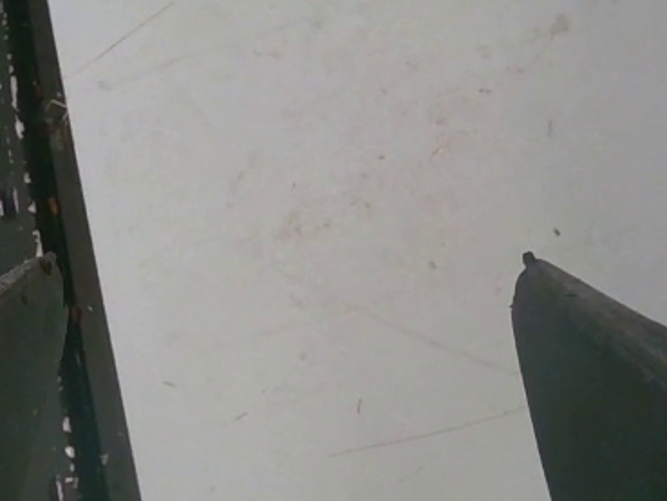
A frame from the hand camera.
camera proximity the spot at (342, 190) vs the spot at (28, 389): The spot at (28, 389)
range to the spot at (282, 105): 410 millimeters
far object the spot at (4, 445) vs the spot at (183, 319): The spot at (183, 319)
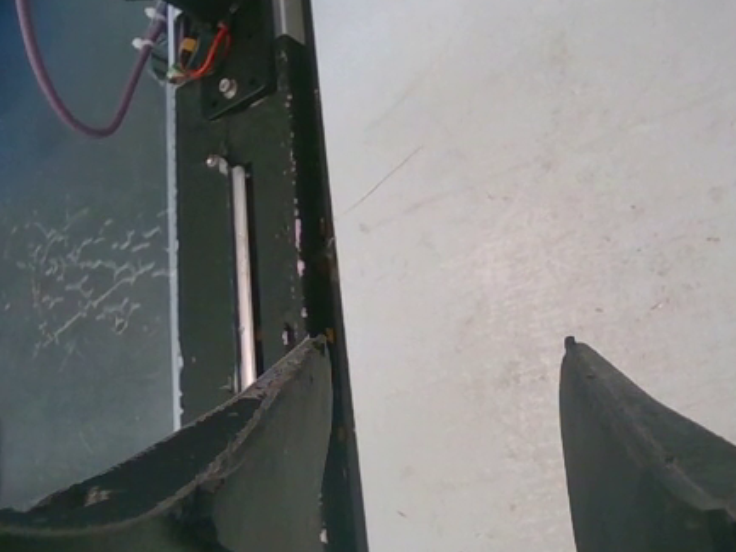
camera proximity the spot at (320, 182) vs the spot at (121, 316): The spot at (320, 182)
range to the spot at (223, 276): 522 millimeters
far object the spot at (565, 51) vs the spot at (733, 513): The spot at (565, 51)
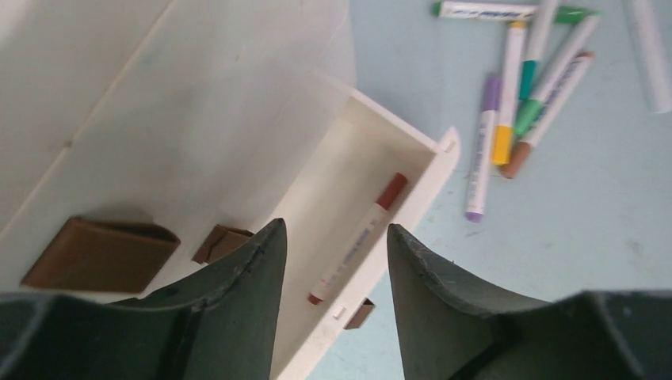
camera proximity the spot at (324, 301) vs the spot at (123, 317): The spot at (123, 317)
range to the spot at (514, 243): 273 millimeters
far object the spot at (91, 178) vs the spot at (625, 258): The spot at (625, 258)
